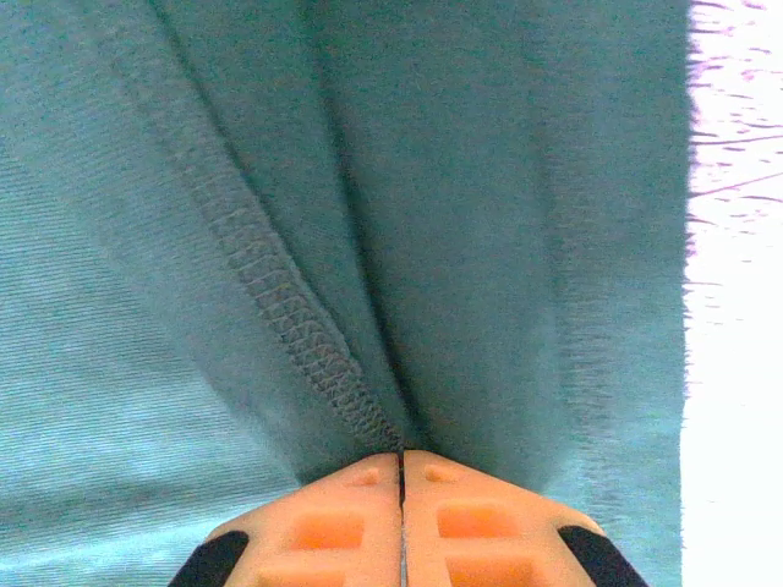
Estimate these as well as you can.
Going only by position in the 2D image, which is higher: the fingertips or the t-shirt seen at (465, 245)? The t-shirt seen at (465, 245)
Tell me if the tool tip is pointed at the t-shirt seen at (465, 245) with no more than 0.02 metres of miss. No
